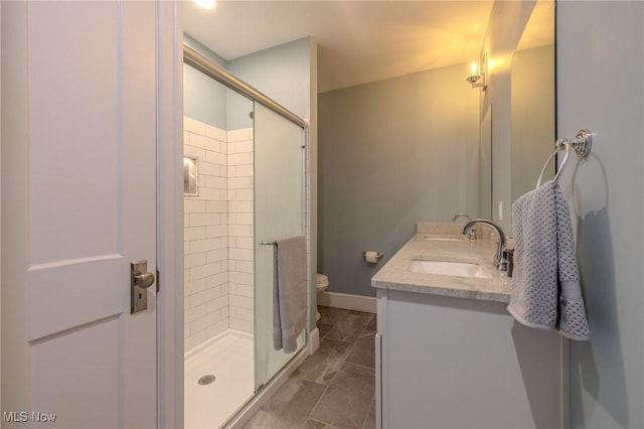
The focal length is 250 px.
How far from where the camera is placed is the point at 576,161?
2.26 ft

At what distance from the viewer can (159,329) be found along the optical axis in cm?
82

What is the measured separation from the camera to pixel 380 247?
2.80 m

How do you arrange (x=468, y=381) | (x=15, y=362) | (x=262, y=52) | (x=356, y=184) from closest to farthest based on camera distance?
(x=15, y=362)
(x=468, y=381)
(x=262, y=52)
(x=356, y=184)

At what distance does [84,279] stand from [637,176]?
124 cm

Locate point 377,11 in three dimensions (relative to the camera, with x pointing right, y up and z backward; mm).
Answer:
(390, 1417, -1750)

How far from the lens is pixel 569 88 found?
72cm

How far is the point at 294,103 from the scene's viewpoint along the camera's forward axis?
6.61 feet

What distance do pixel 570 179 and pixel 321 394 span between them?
1.63 metres

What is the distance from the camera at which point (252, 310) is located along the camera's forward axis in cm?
226

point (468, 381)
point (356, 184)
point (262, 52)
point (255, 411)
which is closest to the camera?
point (468, 381)

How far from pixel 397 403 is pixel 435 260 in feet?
2.46

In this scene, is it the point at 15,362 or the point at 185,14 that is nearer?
the point at 15,362

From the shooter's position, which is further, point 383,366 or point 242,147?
point 242,147

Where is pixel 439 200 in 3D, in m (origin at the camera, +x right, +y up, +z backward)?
(1.20, 0.14, -2.56)

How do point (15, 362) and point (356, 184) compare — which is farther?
point (356, 184)

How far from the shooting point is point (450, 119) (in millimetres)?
2498

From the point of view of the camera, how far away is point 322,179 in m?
3.07

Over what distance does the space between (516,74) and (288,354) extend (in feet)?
6.93

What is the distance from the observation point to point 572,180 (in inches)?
27.9

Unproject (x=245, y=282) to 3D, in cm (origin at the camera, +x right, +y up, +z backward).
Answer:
(-71, -63, -232)

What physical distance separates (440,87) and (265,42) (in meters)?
1.73

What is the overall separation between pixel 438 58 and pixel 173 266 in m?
2.74
